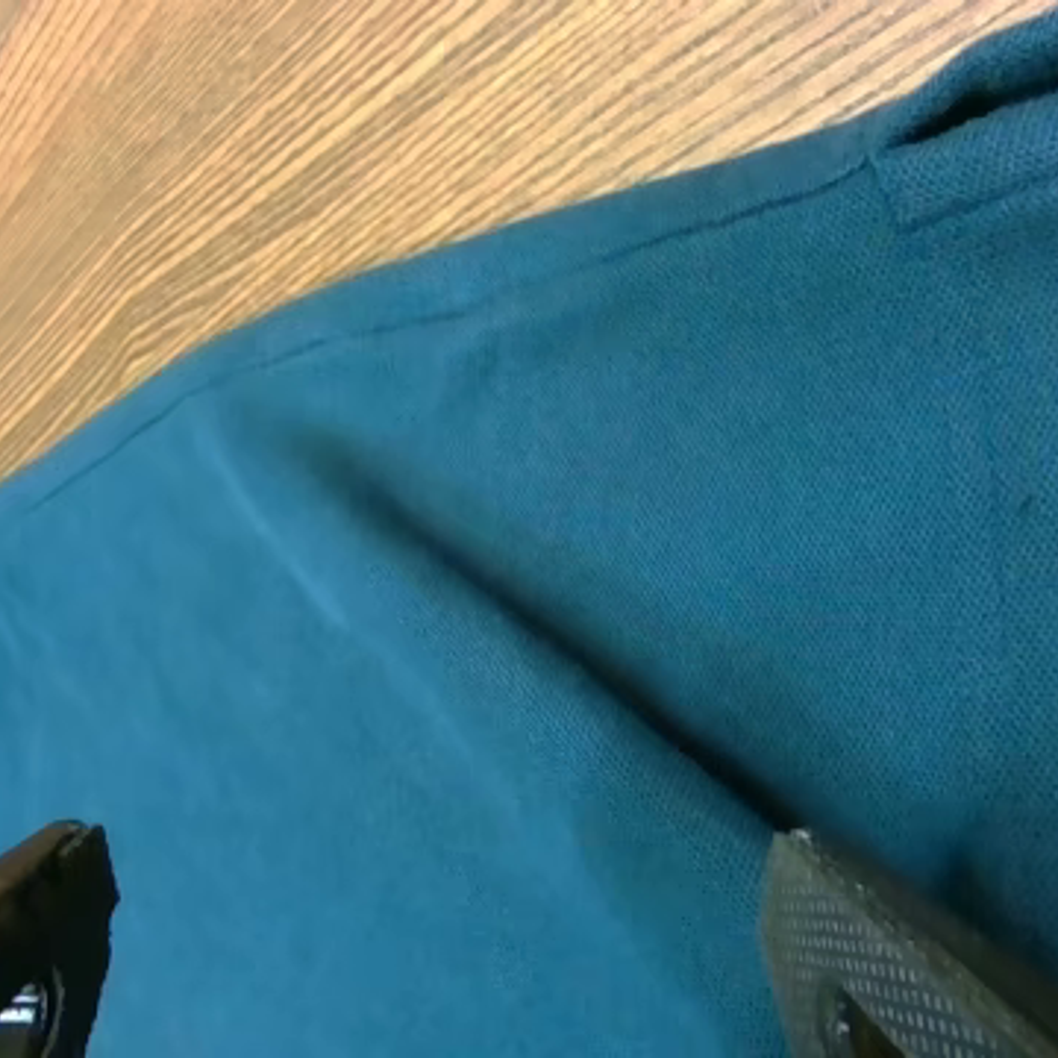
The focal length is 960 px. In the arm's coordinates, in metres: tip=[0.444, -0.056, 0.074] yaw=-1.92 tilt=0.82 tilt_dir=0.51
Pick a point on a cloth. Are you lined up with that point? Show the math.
Cloth: pixel (656, 539)
Where the gripper would land if lowered straight down: (738, 768)
Offset right in the picture: about -0.017 m
Offset up in the picture: about 0.038 m
Picture right, in the arm's axes = (cos(yaw), sin(yaw)) = (cos(-1.92), sin(-1.92)) = (-0.342, -0.940)
Picture up, in the arm's axes = (-sin(yaw), cos(yaw)) = (0.940, -0.342)
Move = offset right * picture right + offset up * picture up = -0.017 * (-0.342, -0.940) + 0.038 * (0.940, -0.342) = (0.042, 0.003) m
Goal = tip + move = (0.444, -0.056) + (0.042, 0.003) = (0.486, -0.053) m
Length of the move = sqrt(0.042^2 + 0.003^2) = 0.042 m
Lined up (within 0.02 m)? 0.042 >= 0.02, so no
